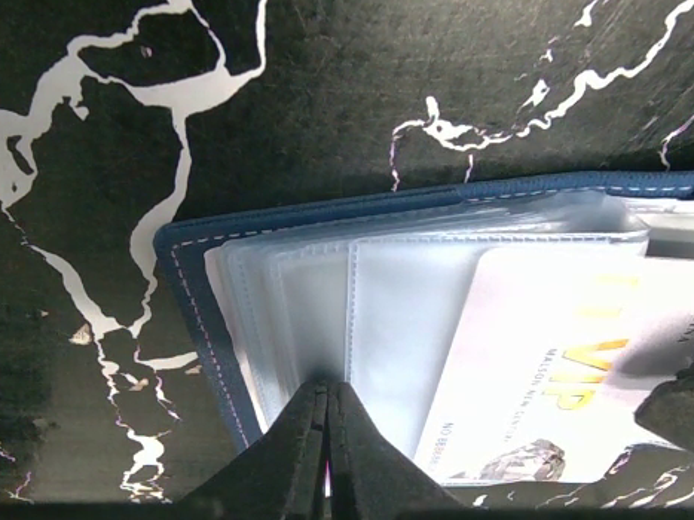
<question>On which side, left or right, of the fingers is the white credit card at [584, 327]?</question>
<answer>Right, judging by the image.</answer>
